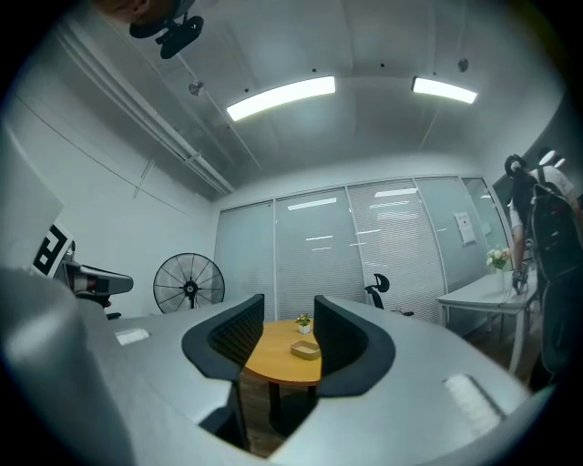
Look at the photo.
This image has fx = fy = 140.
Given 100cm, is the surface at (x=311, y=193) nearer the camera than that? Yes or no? No
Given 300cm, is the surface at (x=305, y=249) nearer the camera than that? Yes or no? Yes
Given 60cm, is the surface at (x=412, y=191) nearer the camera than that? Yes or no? No
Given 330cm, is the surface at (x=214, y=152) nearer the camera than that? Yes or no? Yes
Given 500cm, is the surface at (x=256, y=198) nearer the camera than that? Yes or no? Yes
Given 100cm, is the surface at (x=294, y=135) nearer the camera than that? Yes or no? No
